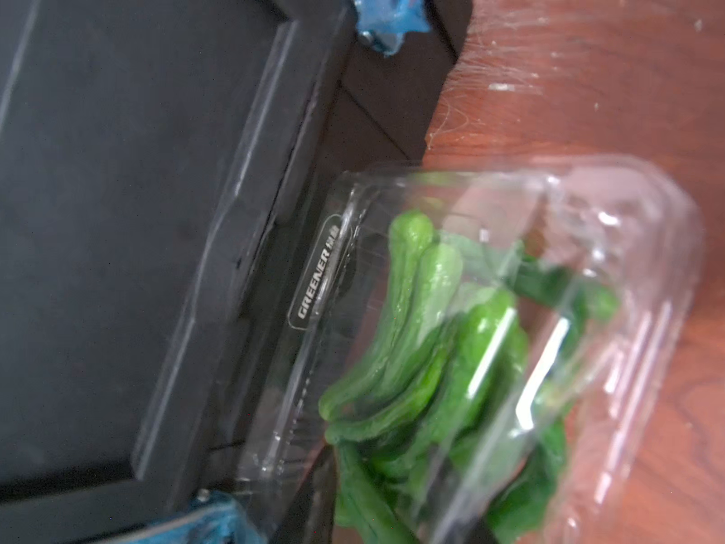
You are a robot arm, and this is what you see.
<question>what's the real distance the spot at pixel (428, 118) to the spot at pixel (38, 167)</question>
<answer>17.4 cm</answer>
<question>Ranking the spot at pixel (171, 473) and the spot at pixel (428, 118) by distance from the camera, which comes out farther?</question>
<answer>The spot at pixel (428, 118)</answer>
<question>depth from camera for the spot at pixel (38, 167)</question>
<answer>8.2 cm</answer>
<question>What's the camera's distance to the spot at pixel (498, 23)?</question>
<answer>18.6 cm</answer>
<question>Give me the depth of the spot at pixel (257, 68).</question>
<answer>10.5 cm</answer>
